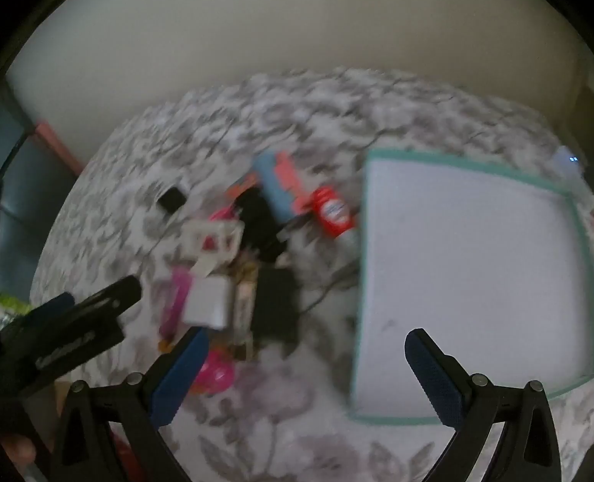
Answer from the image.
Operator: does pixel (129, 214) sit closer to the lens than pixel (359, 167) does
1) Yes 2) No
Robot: 2)
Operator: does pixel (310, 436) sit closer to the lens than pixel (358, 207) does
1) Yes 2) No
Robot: 1)
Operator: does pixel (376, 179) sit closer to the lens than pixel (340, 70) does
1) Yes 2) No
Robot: 1)
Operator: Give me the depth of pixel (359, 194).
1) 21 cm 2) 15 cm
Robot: 1)
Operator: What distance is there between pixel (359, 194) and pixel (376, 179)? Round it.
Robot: 2 cm.
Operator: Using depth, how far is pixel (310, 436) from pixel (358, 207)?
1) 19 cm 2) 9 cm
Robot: 1)
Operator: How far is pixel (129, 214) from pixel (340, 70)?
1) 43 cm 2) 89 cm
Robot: 1)
